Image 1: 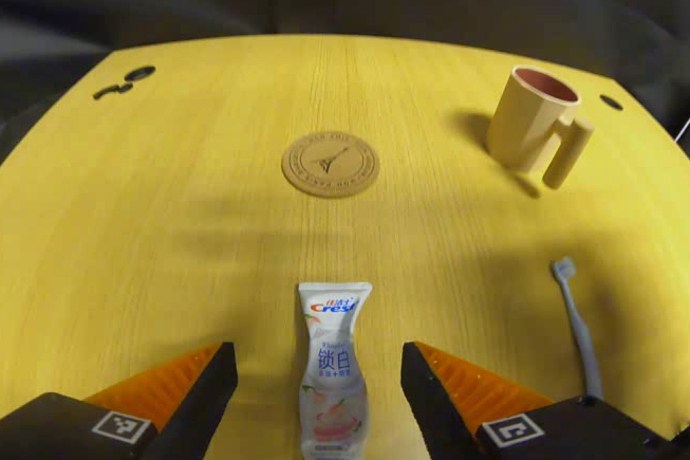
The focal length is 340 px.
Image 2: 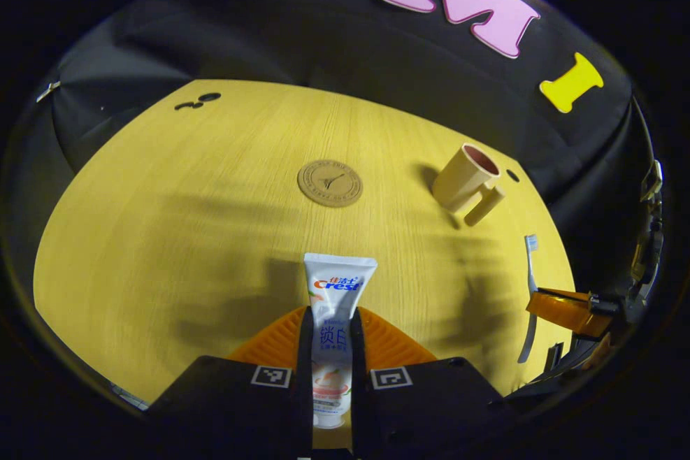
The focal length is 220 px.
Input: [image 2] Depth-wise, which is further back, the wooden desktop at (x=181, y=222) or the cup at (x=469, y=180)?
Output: cup
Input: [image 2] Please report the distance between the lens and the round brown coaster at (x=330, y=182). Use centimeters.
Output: 30.3
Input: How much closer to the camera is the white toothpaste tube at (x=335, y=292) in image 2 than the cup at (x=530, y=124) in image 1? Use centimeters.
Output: 14.6
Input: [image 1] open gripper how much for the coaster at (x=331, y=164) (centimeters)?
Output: 9.0
